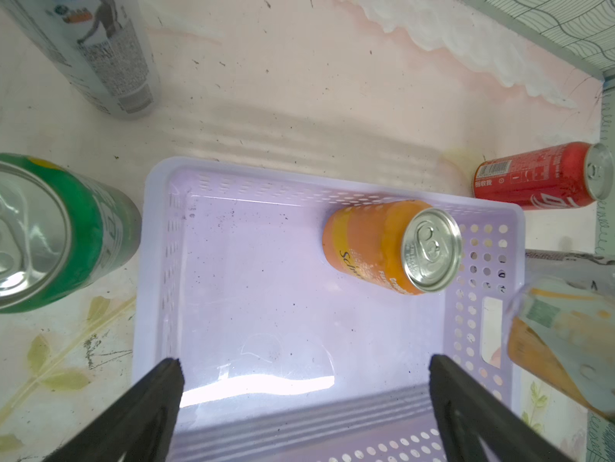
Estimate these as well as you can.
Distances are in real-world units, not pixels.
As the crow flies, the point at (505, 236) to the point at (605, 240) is 470 mm.
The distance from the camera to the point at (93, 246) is 119 mm.
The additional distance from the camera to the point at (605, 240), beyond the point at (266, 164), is 279 mm.
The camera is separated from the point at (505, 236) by 275 mm.
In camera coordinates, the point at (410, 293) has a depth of 181 mm.
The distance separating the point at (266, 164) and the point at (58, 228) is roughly 169 mm.
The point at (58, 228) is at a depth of 107 mm.
